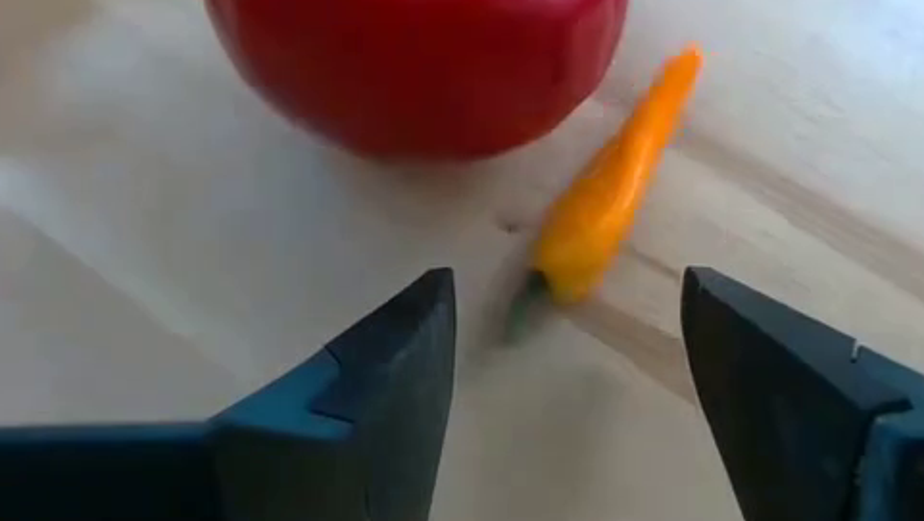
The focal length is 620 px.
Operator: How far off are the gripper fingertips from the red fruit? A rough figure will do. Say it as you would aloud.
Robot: six centimetres
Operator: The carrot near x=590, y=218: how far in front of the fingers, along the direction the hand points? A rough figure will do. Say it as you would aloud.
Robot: one centimetre
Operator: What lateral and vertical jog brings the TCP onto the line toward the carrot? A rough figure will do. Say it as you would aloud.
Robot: right zero centimetres, up one centimetre
